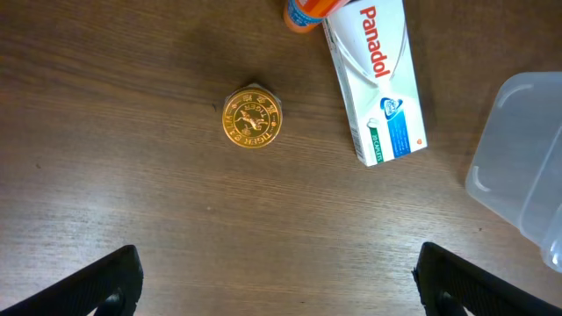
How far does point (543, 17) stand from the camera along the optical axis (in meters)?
0.22

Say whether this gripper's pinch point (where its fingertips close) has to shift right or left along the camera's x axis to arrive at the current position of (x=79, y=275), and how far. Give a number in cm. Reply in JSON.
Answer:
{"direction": "left", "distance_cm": 5.1}

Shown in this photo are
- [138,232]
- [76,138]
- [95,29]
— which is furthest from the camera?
[138,232]

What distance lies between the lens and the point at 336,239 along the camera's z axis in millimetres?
275

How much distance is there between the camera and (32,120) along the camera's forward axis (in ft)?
0.74

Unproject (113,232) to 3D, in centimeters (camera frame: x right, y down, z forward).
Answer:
(-15.4, 6.7, 25.9)

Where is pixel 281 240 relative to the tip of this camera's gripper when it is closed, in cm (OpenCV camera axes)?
(0.1, 4.4, 17.7)

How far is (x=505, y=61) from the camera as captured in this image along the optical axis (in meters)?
0.23

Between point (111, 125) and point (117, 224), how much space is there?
9.1 cm

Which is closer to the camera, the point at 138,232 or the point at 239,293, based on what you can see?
the point at 138,232

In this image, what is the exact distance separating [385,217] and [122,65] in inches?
10.28

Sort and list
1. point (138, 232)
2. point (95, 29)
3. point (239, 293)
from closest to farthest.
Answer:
point (95, 29) → point (138, 232) → point (239, 293)

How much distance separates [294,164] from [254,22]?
11.8 centimetres

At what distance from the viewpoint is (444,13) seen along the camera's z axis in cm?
21.9

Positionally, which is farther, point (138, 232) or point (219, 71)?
point (138, 232)

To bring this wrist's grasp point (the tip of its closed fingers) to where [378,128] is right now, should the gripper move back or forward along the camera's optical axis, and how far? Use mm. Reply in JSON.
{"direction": "forward", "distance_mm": 122}

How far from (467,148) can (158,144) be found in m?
0.27

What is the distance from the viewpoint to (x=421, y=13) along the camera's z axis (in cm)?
21.8

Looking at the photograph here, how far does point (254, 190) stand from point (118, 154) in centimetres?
11.8

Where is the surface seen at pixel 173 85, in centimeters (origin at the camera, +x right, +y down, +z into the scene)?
(-8.5, -5.8, 22.4)

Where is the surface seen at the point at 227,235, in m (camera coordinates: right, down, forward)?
(-0.051, 0.072, 0.267)

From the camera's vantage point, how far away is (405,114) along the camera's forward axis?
21.6 cm

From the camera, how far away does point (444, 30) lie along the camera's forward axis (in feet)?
0.73

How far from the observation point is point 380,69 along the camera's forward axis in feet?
0.67

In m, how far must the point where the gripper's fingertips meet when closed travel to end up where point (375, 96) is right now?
0.16

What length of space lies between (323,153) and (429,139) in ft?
0.31
